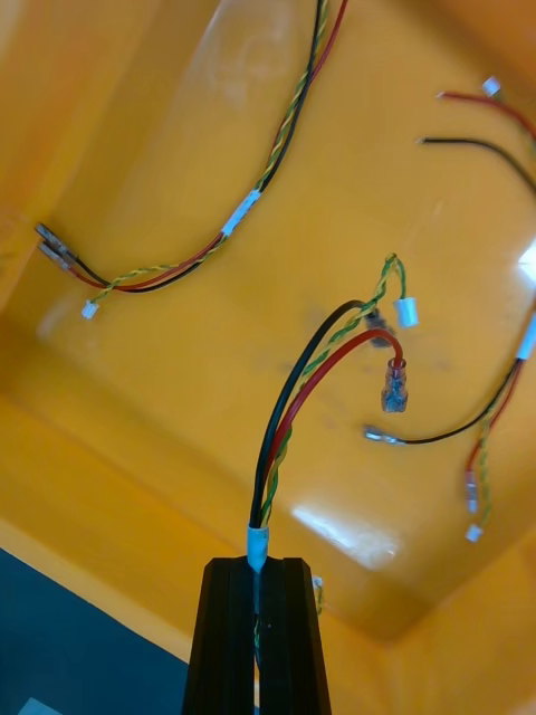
Prompt: Using depth, how far is the point at (37, 134) from the point at (412, 399)? Round it. Tell me briefly.
Response: They're about 20 centimeters apart.

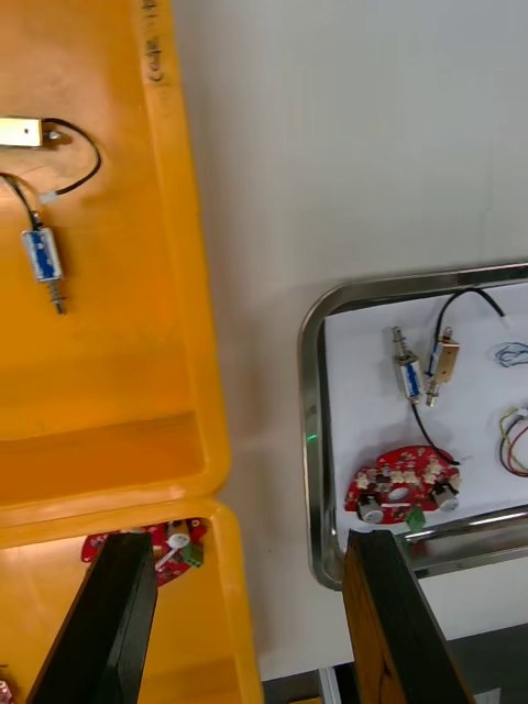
Prompt: Using depth, how far is the red circuit board at (400, 484) from the metal tray at (312, 440)? Round it. Tell me briefly.
Response: They're about 10 centimeters apart.

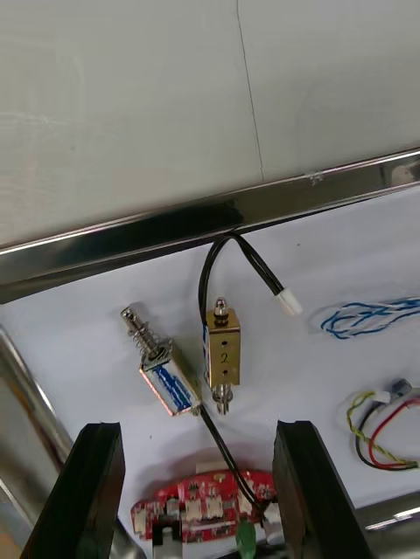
Prompt: Using depth, how far is the point at (119, 113) from the black lead at (257, 266)? Round it. Tell me briefly.
Response: They're about 8 centimeters apart.

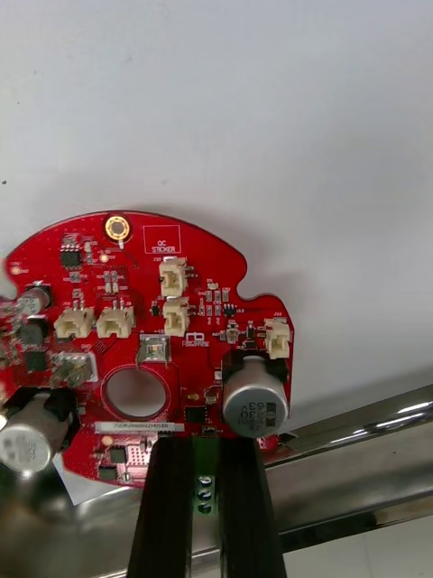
Prompt: Using depth, how far is the round red circuit board at (135, 307) from the point at (373, 363)? Round it. Tell me briefly.
Response: They're about 9 centimeters apart.

